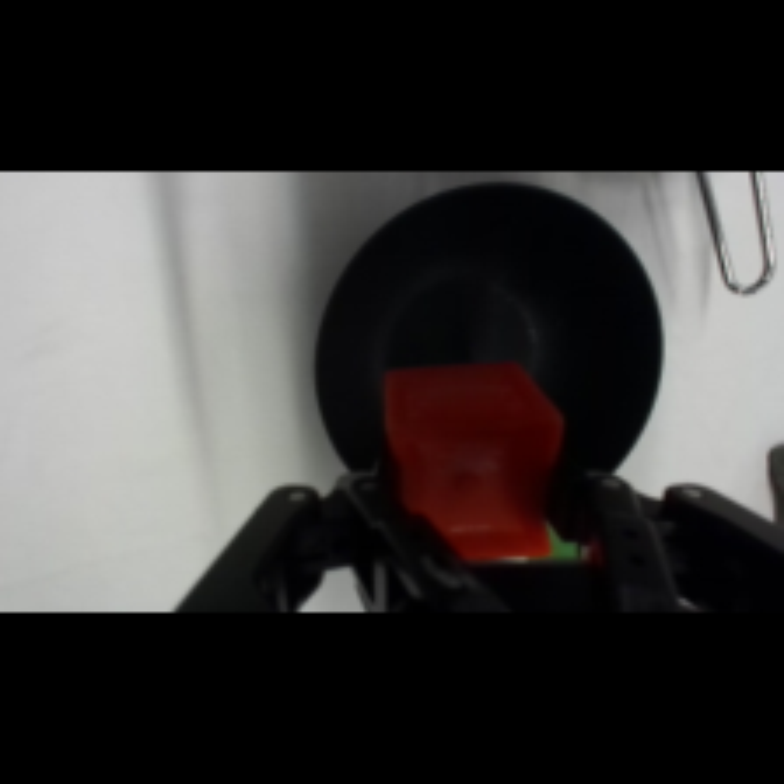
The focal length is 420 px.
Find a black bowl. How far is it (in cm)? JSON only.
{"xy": [533, 278], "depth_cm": 24.9}
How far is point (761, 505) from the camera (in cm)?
30.5
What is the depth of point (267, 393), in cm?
26.7
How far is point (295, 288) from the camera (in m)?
0.255
